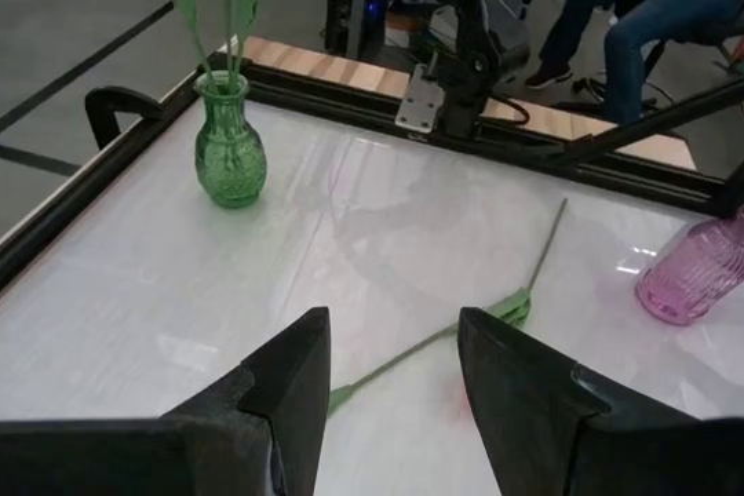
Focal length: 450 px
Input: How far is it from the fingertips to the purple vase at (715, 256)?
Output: roughly 0.430 m
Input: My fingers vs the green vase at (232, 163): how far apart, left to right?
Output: left by 0.134 m
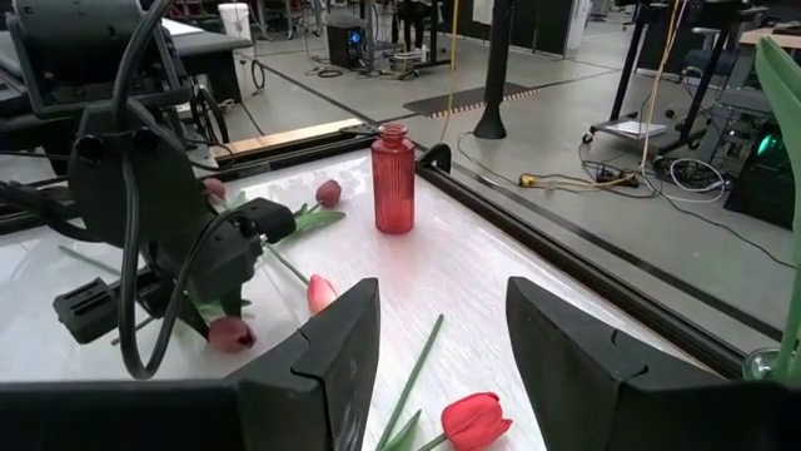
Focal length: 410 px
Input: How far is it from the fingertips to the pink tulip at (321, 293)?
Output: roughly 0.287 m
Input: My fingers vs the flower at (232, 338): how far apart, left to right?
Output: left by 0.163 m
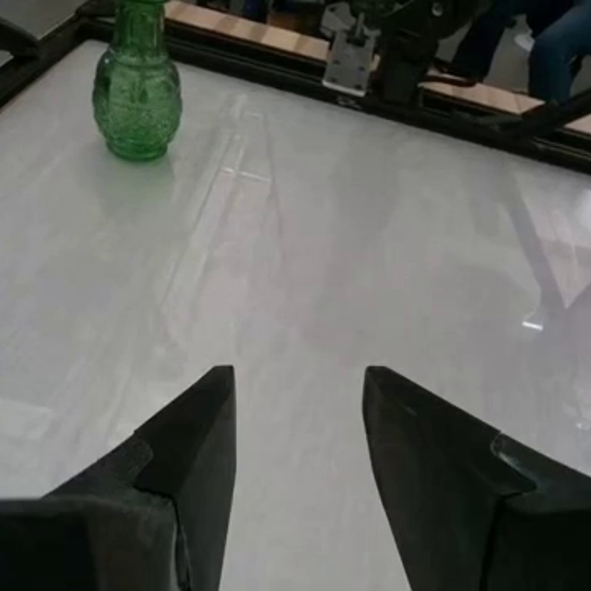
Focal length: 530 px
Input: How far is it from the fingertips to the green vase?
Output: roughly 0.374 m
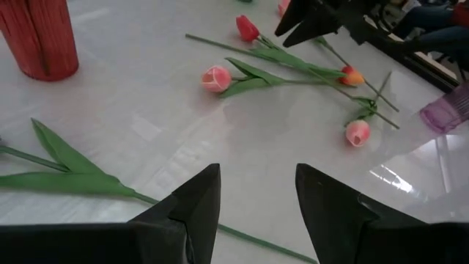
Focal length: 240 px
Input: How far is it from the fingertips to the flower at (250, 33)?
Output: roughly 0.350 m
